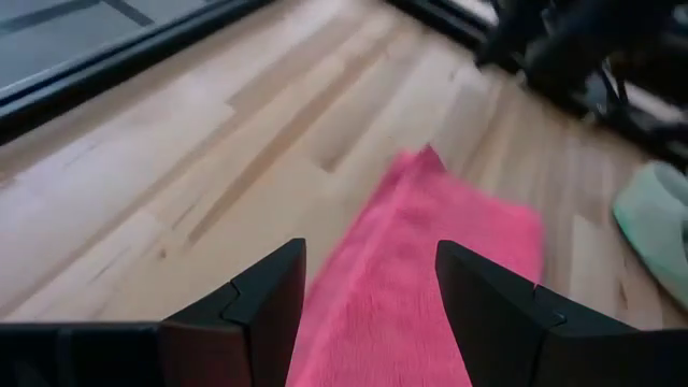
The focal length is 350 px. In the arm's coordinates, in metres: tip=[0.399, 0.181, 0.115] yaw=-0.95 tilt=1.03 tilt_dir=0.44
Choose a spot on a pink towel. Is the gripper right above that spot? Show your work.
Pink towel: at (376, 342)
Going straight down, the gripper lands at: (307, 352)
Offset right in the picture ≈ 0.043 m
Offset up in the picture ≈ 0.009 m
Picture right, in the arm's axes = (cos(yaw), sin(yaw)) = (cos(-0.95), sin(-0.95)) = (0.582, -0.813)
Picture up, in the arm's axes = (-sin(yaw), cos(yaw)) = (0.813, 0.582)
Move = offset right * picture right + offset up * picture up = 0.043 * (0.582, -0.813) + 0.009 * (0.813, 0.582) = (0.032, -0.030) m
Goal = tip + move = (0.399, 0.181) + (0.032, -0.030) = (0.431, 0.151) m
Length of the move = sqrt(0.032^2 + (-0.030)^2) = 0.044 m
Lined up (within 0.02 m)? 0.044 >= 0.02, so no
